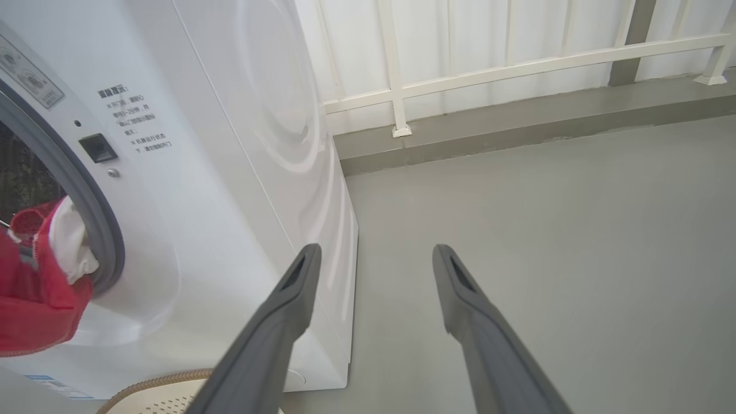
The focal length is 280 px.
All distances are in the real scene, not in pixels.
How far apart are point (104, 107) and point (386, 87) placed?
0.89m

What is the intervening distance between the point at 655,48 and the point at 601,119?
303 mm

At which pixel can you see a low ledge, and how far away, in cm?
[518,124], 92.1 cm

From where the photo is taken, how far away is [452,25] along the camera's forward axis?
0.87m

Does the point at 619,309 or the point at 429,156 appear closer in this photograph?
the point at 619,309

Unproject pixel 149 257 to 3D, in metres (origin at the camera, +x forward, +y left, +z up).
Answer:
(0.298, 0.234, -0.056)

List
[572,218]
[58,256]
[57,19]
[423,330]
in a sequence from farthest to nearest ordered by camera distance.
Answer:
[572,218] > [423,330] > [58,256] > [57,19]

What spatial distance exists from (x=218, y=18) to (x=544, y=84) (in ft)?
3.77

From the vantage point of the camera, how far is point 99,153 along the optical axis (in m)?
0.23

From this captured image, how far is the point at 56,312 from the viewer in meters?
0.24

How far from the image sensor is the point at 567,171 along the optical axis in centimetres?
78.0

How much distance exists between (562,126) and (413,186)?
1.703 ft

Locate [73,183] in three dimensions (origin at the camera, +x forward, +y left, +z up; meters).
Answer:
(0.240, 0.260, 0.020)

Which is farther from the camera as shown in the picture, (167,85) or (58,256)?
(58,256)

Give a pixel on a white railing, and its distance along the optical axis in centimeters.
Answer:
[519,70], 92.6 centimeters

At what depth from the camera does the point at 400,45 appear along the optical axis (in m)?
0.92

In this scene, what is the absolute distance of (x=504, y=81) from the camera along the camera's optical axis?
102.2cm

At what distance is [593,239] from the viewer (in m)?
0.59

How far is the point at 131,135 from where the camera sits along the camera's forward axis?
0.20 meters
